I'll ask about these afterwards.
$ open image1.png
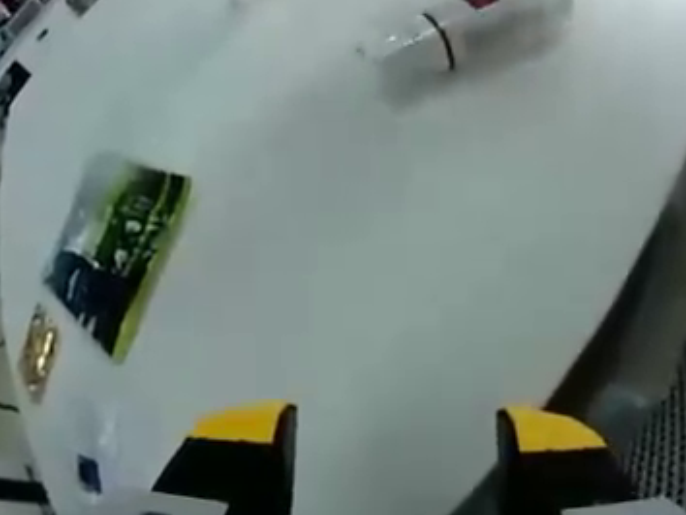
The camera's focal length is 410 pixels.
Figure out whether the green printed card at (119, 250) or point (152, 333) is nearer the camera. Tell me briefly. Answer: It's point (152, 333).
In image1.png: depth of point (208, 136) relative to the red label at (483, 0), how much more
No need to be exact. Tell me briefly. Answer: 81 mm farther.
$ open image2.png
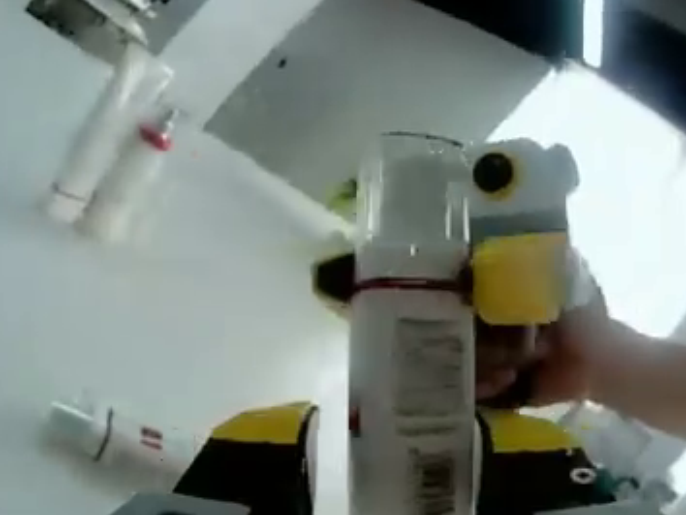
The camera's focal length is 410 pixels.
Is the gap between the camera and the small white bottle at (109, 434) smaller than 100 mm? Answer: no
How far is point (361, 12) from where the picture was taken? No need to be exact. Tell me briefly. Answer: It's 3217 mm away.
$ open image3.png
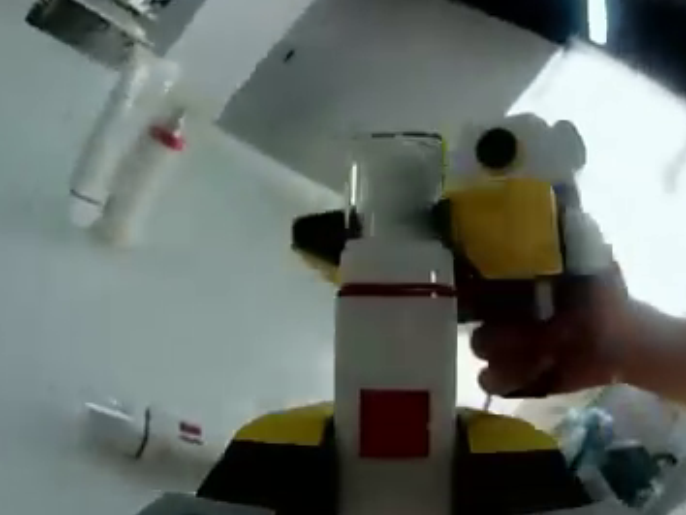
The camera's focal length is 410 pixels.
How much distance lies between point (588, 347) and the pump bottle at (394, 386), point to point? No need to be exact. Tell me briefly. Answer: About 164 mm apart.
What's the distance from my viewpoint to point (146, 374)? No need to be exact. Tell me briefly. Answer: Its depth is about 280 mm.
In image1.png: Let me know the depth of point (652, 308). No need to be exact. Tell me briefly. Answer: It's 126 mm away.
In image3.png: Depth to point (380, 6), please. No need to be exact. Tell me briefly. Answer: Close to 3076 mm.
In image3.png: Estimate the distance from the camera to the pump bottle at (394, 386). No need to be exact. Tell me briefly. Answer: I'd say 86 mm.
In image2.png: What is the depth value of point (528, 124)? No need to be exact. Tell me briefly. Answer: It's about 2494 mm away.
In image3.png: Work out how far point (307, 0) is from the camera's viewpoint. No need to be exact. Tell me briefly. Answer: Its depth is about 2601 mm.
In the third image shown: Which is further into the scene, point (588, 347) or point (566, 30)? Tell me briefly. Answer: Probably point (566, 30).
